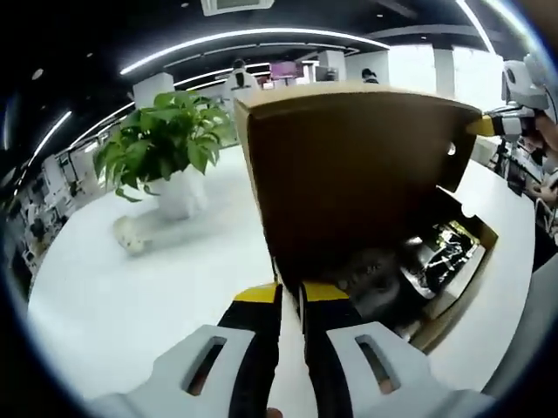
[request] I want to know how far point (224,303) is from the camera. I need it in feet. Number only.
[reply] 0.8
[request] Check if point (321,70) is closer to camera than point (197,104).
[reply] no
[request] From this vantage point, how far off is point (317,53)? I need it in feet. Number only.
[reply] 16.8
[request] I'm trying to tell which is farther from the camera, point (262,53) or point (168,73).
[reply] point (262,53)
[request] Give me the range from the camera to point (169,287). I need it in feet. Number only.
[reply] 0.8
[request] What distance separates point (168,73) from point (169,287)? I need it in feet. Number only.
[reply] 19.9
